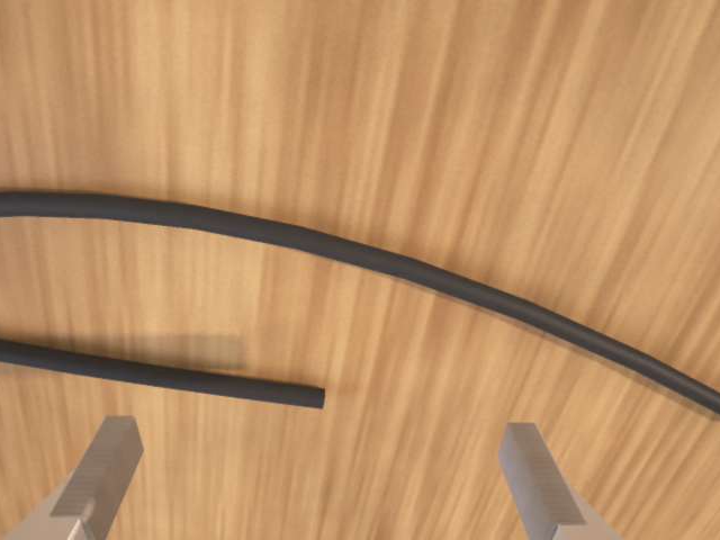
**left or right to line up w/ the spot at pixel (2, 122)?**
left

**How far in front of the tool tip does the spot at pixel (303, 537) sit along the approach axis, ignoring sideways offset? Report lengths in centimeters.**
3

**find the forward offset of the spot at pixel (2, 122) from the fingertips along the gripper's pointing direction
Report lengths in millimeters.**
36

